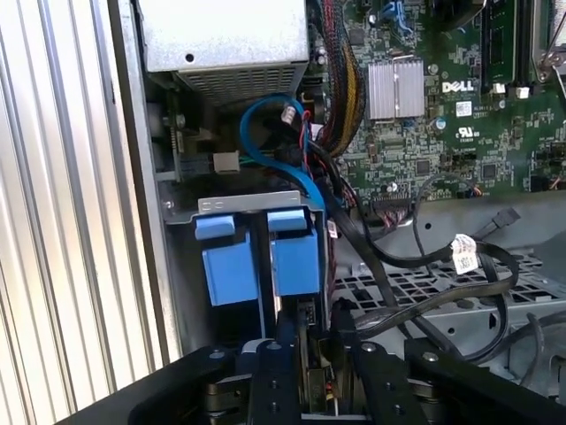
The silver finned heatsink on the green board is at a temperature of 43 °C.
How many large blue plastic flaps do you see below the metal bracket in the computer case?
There are two large blue plastic flaps.
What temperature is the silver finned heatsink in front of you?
43 °C
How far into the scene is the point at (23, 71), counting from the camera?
28.1 centimetres.
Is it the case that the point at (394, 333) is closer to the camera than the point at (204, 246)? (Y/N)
N.
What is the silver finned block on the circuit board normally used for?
Drawing heat away from a chip
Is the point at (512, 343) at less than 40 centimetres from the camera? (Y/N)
Y.
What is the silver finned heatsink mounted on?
The silver finned heatsink is on the green circuit board.
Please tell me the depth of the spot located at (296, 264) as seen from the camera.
15.6 centimetres.
